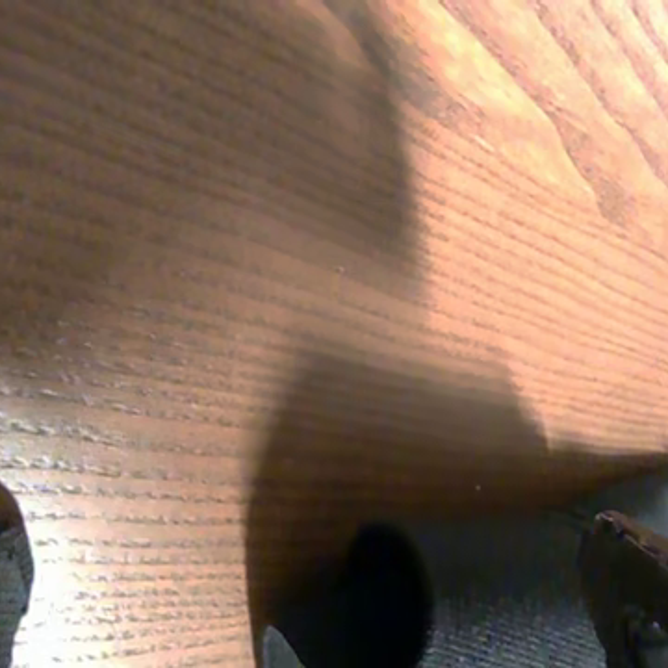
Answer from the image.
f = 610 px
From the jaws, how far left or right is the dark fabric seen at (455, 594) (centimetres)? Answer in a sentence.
Laterally, the dark fabric seen at (455, 594) lies away from the gripper tips by 3.0 cm to the right.

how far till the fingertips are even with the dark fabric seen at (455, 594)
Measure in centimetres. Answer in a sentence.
The forward offset of the dark fabric seen at (455, 594) from the gripper's fingertips along the approach axis is 1.1 cm.

